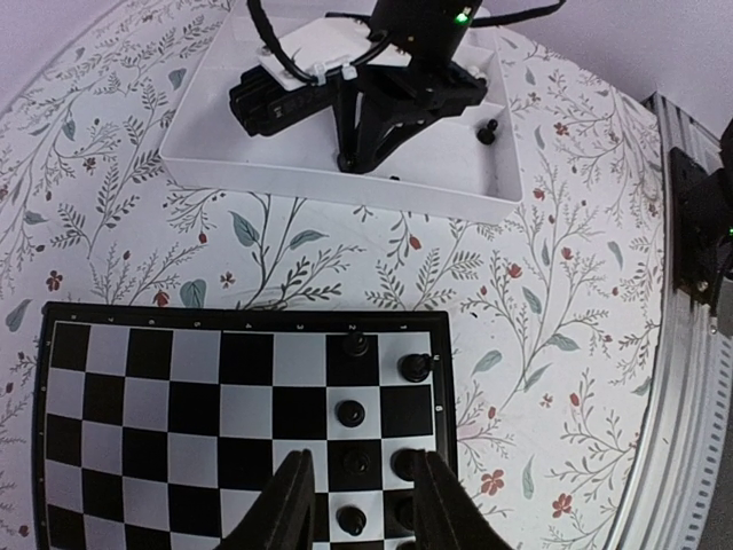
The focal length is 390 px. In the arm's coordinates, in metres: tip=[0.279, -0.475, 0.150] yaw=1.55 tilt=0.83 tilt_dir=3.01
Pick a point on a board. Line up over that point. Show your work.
Board: at (172, 411)
Spot straight below the gripper: (338, 441)
Error right in the image ≈ -0.100 m
Error up in the image ≈ 0.011 m
Image right, in the arm's axes = (cos(yaw), sin(yaw)) = (cos(1.55), sin(1.55)) = (0.021, 1.000)
Image up, in the arm's axes = (-sin(yaw), cos(yaw)) = (-1.000, 0.021)
Move = error right * image right + error up * image up = -0.100 * (0.021, 1.000) + 0.011 * (-1.000, 0.021) = (-0.013, -0.100) m
New position = tip + move = (0.279, -0.475) + (-0.013, -0.100) = (0.266, -0.575) m
Distance to move = sqrt((-0.013)^2 + (-0.100)^2) = 0.101 m
Lined up already (within 0.02 m)? 0.101 >= 0.02, so no
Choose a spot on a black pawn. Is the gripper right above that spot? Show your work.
Black pawn: at (416, 366)
Spot straight below the gripper: (338, 441)
Error right in the image ≈ 0.045 m
Error up in the image ≈ 0.044 m
Image right, in the arm's axes = (cos(yaw), sin(yaw)) = (cos(1.55), sin(1.55)) = (0.021, 1.000)
Image up, in the arm's axes = (-sin(yaw), cos(yaw)) = (-1.000, 0.021)
Move = error right * image right + error up * image up = 0.045 * (0.021, 1.000) + 0.044 * (-1.000, 0.021) = (-0.043, 0.046) m
New position = tip + move = (0.279, -0.475) + (-0.043, 0.046) = (0.236, -0.429) m
Distance to move = sqrt((-0.043)^2 + 0.046^2) = 0.063 m
Lined up (within 0.02 m)? 0.063 >= 0.02, so no
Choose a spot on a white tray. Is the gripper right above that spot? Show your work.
White tray: at (454, 177)
Spot straight below the gripper: (338, 441)
Error right in the image ≈ 0.089 m
Error up in the image ≈ 0.195 m
Image right, in the arm's axes = (cos(yaw), sin(yaw)) = (cos(1.55), sin(1.55)) = (0.021, 1.000)
Image up, in the arm's axes = (-sin(yaw), cos(yaw)) = (-1.000, 0.021)
Move = error right * image right + error up * image up = 0.089 * (0.021, 1.000) + 0.195 * (-1.000, 0.021) = (-0.193, 0.093) m
New position = tip + move = (0.279, -0.475) + (-0.193, 0.093) = (0.086, -0.382) m
Distance to move = sqrt((-0.193)^2 + 0.093^2) = 0.214 m
Lined up (within 0.02 m)? 0.214 >= 0.02, so no
